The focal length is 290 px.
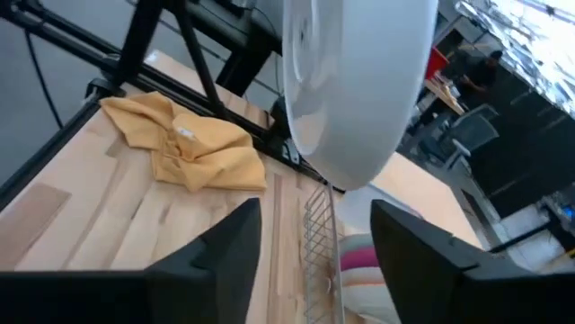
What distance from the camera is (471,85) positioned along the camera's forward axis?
3589mm

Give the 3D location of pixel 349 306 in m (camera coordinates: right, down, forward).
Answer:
(0.095, 0.246, 0.497)

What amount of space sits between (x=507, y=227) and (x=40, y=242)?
464.2cm

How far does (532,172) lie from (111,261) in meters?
4.630

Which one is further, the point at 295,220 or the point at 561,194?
the point at 561,194

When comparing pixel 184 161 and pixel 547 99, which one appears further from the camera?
pixel 547 99

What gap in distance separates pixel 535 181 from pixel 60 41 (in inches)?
184.40

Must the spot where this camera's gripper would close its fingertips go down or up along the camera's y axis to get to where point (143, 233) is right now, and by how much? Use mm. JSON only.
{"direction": "down", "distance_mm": 91}

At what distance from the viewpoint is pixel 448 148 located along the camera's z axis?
3.456 m

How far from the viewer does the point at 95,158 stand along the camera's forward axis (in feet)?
1.567

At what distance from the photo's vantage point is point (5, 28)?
59.73 inches

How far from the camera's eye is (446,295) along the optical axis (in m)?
0.063

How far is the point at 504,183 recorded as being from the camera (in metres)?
3.852

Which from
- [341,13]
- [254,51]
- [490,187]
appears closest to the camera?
[341,13]

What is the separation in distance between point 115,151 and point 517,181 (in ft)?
15.058

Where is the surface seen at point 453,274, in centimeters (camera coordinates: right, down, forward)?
(3.3, 2.3, 6.0)

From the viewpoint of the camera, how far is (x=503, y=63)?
393.5 cm

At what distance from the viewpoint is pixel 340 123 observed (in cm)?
15.9

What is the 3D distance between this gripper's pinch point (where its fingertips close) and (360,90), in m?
0.069

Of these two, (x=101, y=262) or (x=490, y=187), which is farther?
(x=490, y=187)

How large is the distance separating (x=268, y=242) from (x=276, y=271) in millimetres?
60

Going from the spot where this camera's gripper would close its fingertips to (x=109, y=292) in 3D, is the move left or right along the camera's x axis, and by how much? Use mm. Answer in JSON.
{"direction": "left", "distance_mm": 32}

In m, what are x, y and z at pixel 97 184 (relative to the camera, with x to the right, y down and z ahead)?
(-0.307, 0.035, 0.452)

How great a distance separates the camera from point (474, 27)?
3955 mm

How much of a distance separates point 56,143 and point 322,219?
1.816 ft

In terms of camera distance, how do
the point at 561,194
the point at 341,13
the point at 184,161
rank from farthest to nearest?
1. the point at 561,194
2. the point at 184,161
3. the point at 341,13

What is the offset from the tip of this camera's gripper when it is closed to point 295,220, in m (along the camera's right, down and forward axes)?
(-0.007, 0.116, 0.568)
